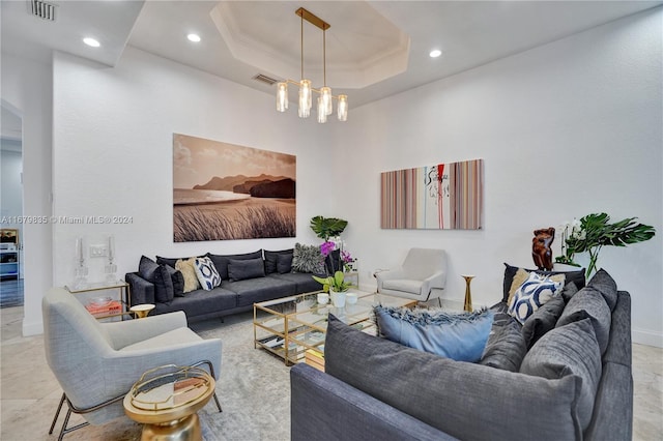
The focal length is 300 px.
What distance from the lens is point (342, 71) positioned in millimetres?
4891

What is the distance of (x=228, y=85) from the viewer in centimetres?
462

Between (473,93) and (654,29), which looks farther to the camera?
(473,93)

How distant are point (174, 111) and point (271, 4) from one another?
6.08 ft

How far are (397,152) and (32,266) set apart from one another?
5122 millimetres

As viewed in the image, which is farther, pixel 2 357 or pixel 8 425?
pixel 2 357

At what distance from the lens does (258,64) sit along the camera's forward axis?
4254 millimetres

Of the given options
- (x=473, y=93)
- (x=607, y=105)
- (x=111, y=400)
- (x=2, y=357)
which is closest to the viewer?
(x=111, y=400)

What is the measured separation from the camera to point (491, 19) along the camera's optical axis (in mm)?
3230

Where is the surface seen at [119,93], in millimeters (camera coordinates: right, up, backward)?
(-2541, 1522, -3654)

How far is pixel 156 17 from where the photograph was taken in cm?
318

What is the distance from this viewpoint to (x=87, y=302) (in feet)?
11.0

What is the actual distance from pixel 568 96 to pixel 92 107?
5516mm

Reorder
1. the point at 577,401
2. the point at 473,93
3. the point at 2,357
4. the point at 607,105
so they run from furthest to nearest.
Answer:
the point at 473,93, the point at 607,105, the point at 2,357, the point at 577,401

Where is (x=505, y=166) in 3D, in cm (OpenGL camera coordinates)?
(231, 72, -405)

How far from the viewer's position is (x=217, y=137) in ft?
14.7

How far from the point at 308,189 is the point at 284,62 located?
7.03ft

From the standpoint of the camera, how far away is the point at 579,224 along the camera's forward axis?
324 cm

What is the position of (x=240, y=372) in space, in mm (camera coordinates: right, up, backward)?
(-765, -1280, -2570)

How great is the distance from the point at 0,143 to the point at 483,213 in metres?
9.90

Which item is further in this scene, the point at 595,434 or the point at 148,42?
the point at 148,42

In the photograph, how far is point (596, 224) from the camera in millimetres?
3117

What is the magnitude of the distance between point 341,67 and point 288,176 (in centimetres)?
196
